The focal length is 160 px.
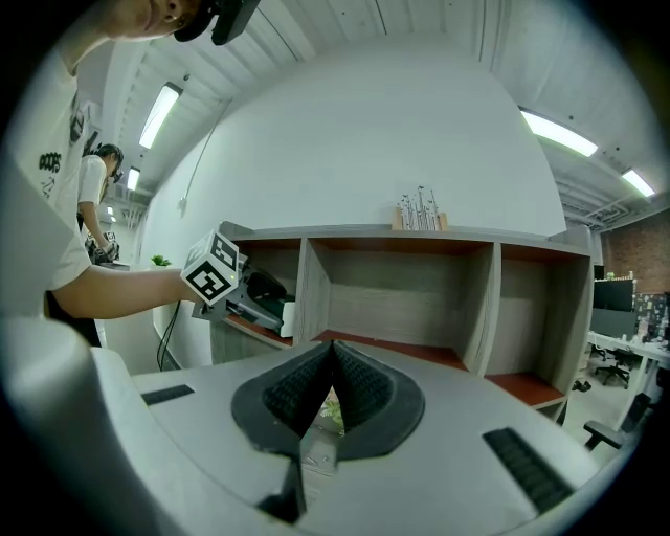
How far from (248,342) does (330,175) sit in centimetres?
58.3

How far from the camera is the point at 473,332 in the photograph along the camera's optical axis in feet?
0.676

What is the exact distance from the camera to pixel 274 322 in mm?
254

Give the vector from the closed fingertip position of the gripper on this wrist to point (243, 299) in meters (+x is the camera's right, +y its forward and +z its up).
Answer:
(-0.144, 0.129, -0.005)

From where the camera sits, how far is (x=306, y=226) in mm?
442

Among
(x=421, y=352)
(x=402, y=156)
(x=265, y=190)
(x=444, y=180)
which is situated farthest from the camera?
(x=265, y=190)

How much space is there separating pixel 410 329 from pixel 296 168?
1.929ft

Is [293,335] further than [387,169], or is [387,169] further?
[387,169]

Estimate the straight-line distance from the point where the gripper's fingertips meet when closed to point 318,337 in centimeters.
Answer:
25.9

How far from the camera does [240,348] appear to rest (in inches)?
17.41

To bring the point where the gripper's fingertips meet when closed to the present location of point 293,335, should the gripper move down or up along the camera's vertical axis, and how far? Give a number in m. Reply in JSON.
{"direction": "down", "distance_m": 0.080}

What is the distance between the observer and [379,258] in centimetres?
36.0

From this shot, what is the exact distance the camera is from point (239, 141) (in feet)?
2.270

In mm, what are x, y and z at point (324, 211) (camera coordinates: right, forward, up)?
(-31, 427, 147)

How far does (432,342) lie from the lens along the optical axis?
29.7 cm

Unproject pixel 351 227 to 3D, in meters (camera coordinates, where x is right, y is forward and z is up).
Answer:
(0.040, 0.390, 0.093)

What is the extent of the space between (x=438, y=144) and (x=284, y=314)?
0.559 meters

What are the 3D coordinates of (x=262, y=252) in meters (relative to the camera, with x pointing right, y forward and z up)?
(-0.244, 0.499, 0.039)

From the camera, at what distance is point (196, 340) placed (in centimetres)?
66.7

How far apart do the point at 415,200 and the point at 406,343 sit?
31.4 centimetres

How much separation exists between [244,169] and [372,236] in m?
0.732

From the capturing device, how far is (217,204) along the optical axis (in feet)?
2.203

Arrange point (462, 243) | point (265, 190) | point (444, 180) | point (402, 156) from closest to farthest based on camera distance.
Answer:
point (462, 243) → point (444, 180) → point (402, 156) → point (265, 190)

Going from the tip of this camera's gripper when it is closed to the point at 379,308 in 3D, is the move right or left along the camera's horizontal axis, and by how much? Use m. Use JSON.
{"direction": "right", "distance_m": 0.109}

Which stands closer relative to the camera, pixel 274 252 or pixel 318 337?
pixel 318 337

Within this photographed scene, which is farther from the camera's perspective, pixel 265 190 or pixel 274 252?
pixel 265 190

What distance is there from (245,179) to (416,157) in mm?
668
